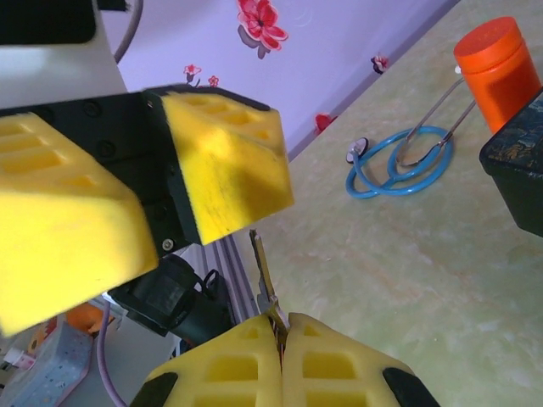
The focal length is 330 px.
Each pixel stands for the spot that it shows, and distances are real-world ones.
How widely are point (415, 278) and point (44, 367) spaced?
69.1 centimetres

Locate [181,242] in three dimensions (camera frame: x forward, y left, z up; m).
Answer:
(0.145, 0.040, -0.017)

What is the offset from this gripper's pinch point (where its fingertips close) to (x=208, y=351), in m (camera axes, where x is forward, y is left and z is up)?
(-0.021, 0.016, 0.004)

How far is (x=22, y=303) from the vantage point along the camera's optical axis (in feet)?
0.199

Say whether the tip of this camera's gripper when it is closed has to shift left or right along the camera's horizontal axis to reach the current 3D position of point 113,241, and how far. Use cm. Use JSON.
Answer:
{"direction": "left", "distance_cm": 3.0}

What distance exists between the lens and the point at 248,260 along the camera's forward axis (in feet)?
1.762

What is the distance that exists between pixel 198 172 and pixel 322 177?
0.448m

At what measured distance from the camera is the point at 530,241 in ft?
0.870

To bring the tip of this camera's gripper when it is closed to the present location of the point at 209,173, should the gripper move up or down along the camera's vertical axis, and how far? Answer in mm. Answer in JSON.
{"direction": "up", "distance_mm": 46}

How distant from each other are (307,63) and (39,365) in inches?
31.85

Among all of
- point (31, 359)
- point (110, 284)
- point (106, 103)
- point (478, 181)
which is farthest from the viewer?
point (31, 359)

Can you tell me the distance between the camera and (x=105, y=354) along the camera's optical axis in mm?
669

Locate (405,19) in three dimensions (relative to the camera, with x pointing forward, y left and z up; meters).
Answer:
(0.699, -0.280, 0.395)

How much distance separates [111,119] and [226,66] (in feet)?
1.883

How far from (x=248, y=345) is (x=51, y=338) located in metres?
0.824

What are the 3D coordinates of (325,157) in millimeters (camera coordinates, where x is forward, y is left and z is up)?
(586, -91, 83)

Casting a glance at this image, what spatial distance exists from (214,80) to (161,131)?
57.1 cm

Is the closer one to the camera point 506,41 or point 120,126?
point 120,126

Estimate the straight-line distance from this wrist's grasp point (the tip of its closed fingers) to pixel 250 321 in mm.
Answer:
12

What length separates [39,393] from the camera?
0.630 m

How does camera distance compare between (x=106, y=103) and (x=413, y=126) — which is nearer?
(x=106, y=103)

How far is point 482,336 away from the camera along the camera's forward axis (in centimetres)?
24.5

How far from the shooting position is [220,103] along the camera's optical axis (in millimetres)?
117

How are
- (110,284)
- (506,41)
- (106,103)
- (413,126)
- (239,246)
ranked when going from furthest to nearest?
(239,246) → (413,126) → (506,41) → (106,103) → (110,284)

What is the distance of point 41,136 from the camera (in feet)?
0.261

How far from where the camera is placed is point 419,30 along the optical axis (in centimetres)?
71.6

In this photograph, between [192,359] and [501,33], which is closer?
[192,359]
